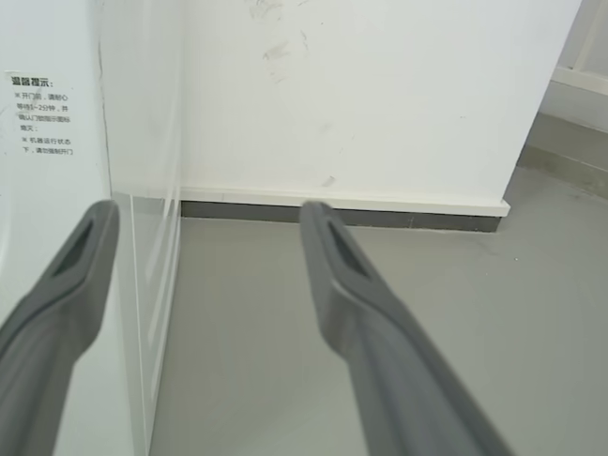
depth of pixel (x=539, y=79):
35.6 inches.
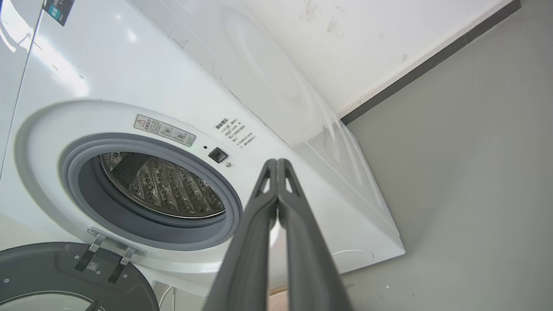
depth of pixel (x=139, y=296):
20.1 inches.
